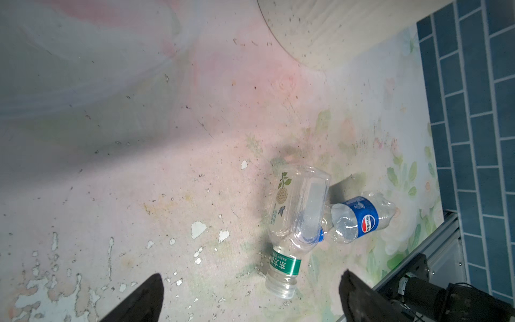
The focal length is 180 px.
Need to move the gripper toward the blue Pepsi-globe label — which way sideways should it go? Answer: Right.
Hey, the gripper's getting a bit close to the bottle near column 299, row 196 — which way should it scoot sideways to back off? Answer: Left.
